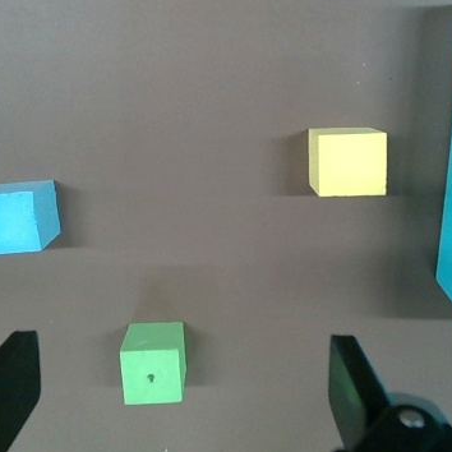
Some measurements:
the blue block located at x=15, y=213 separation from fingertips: 366 mm.
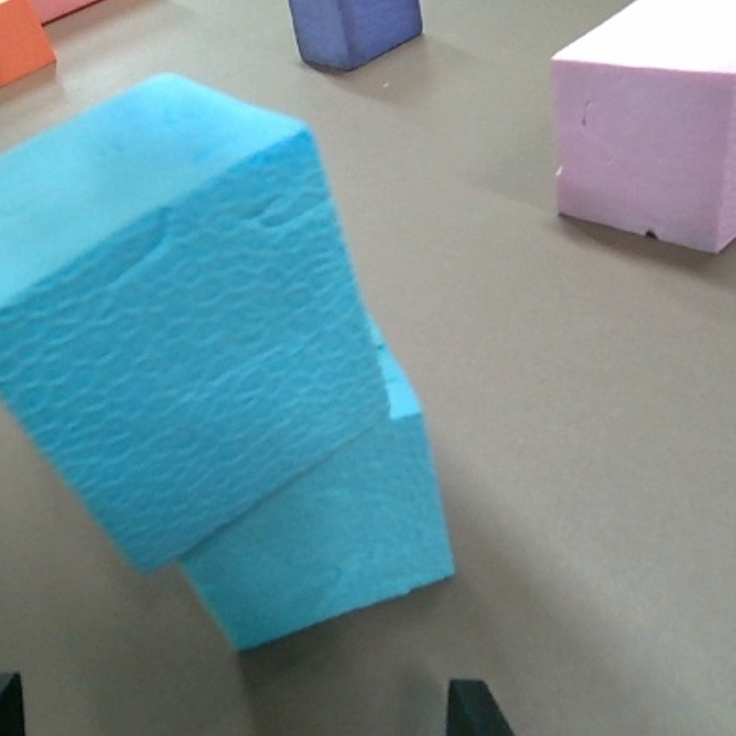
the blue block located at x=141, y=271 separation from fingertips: 101 mm.
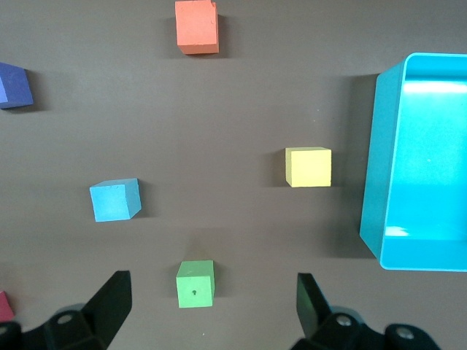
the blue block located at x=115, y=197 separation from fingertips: 359 mm.
